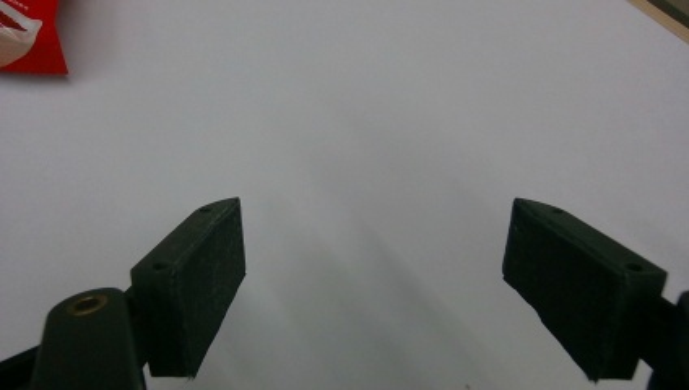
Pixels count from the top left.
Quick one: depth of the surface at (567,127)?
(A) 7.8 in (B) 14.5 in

A

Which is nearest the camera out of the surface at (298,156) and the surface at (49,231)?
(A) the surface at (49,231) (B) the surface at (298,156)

A

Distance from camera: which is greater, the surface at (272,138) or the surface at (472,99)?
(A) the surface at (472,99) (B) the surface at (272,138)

A

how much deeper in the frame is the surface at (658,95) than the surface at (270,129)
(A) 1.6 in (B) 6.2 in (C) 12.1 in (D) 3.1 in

D

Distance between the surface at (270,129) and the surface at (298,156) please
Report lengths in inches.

0.7 in

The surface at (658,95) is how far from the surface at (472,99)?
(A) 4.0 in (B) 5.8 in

B

